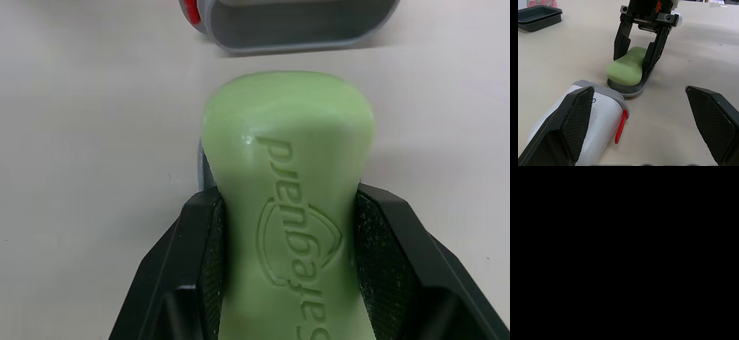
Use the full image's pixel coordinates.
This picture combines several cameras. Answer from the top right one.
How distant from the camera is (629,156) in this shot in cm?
11.5

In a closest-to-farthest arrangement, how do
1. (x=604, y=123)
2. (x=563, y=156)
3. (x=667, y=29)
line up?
(x=563, y=156) < (x=604, y=123) < (x=667, y=29)

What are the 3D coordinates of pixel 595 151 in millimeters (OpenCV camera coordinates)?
(-25, 50, 100)

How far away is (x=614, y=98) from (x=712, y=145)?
0.278ft

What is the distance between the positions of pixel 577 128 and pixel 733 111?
0.077 m

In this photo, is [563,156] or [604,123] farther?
[604,123]

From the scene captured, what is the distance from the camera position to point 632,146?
0.122m

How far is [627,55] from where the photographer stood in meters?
0.188

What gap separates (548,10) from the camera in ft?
1.231

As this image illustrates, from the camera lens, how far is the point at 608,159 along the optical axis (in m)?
0.113

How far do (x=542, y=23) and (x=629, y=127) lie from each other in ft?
1.227

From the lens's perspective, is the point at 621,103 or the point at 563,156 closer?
the point at 563,156

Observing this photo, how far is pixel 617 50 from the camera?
0.613 feet

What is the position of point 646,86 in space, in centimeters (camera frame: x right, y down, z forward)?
(2.4, 0.4, 18.3)

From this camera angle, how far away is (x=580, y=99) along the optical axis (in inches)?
2.97

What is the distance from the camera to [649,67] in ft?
0.559

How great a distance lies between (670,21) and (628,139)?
0.446 ft
